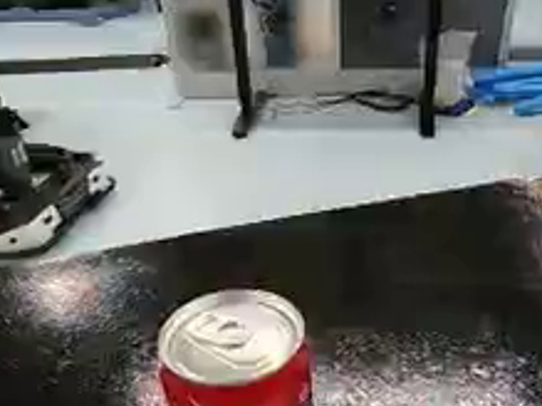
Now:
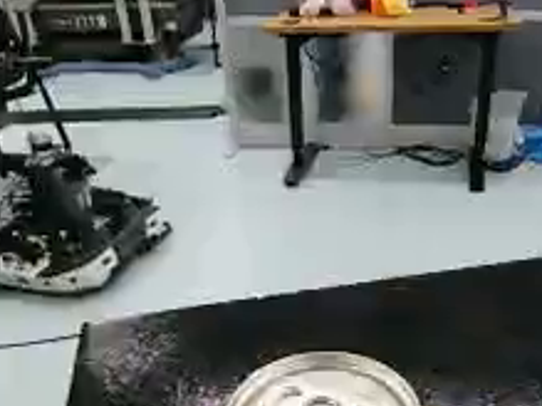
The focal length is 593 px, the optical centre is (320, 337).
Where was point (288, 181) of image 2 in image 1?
[236, 133]
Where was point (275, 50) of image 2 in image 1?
out of view
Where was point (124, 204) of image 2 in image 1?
[64, 159]
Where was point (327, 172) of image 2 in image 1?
[277, 121]
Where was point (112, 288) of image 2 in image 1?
[56, 247]
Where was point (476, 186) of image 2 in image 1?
[427, 132]
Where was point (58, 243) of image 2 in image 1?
out of view
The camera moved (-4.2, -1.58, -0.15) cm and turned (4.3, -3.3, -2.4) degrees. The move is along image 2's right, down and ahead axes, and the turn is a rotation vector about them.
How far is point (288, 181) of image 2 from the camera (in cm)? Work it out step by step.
Same point in image 1: (236, 133)
Lens distortion: small
With the camera's turn undone = (236, 133) rotated by (-4.3, 3.3, 2.4) degrees = (280, 180)
Parallax in x = 280 - 288 = -8 px, too small to triangulate
Depth by eye ~ 282.6 cm
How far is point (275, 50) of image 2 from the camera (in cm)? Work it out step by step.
Same point in image 1: out of view, so can't triangulate
Depth by eye ~ 303.8 cm
